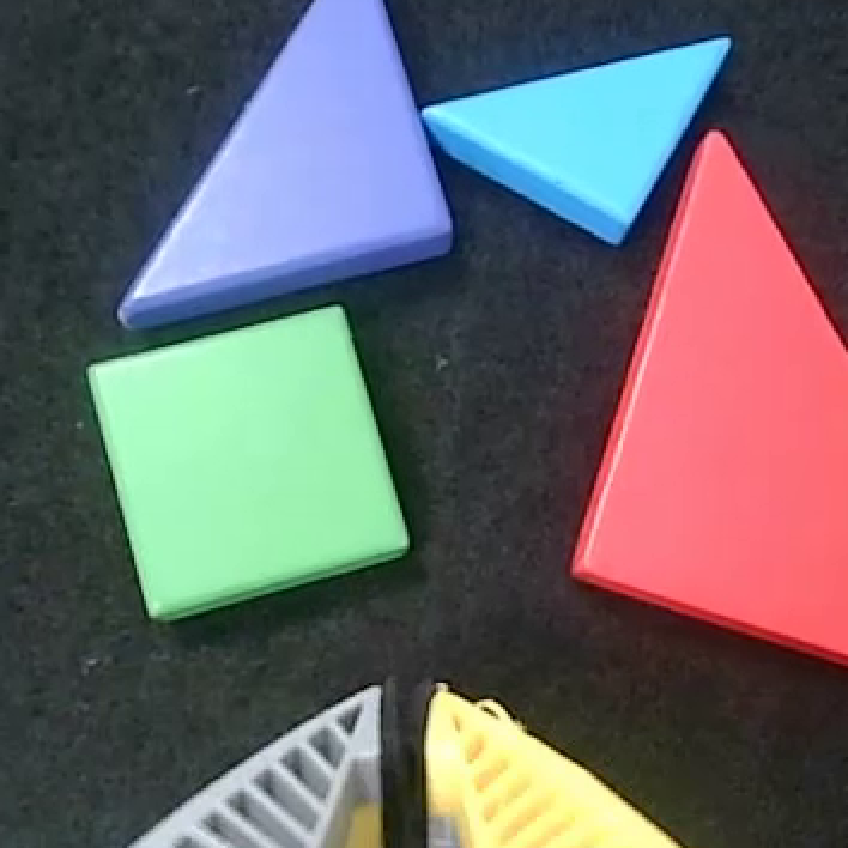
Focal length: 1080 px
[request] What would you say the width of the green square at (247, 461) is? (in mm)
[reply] 38 mm
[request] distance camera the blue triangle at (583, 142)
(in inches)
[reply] 6.6 in
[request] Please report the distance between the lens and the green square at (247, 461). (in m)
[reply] 0.157 m
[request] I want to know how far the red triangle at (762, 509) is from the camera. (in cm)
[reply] 16.2 cm
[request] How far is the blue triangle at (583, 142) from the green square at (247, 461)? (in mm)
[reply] 71 mm
